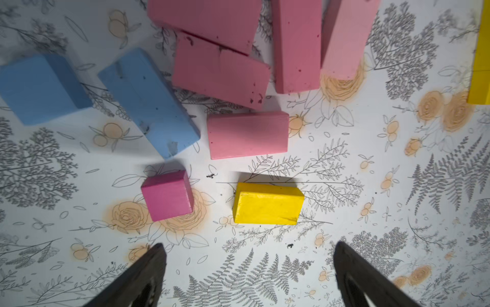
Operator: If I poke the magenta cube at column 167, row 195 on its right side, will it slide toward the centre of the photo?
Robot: no
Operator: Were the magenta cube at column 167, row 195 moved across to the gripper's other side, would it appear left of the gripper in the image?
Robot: no
